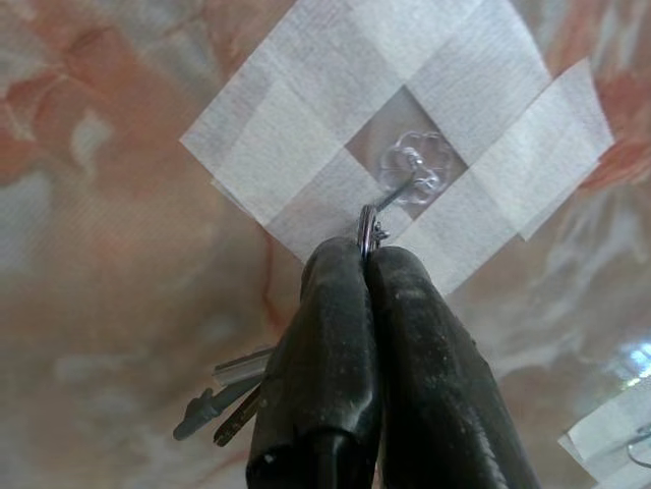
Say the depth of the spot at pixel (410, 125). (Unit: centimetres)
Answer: The camera is 11.9 centimetres from the spot at pixel (410, 125).
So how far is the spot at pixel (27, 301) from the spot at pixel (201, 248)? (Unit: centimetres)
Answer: Roughly 5.3 centimetres in a straight line.
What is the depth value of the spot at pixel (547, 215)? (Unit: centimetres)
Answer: That's 14.3 centimetres.
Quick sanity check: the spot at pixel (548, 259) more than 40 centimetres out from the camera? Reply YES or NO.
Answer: NO
